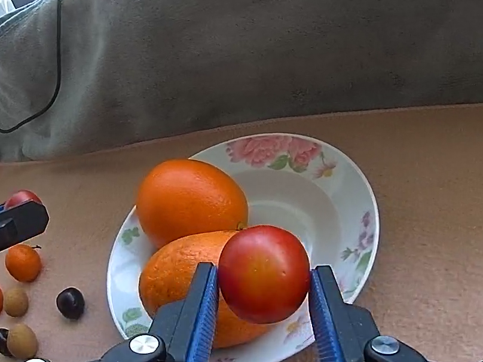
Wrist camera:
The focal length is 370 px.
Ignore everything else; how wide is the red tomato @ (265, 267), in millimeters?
29 millimeters
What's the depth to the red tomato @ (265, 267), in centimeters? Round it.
11 centimeters
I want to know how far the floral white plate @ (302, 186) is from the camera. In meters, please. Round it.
0.25 meters
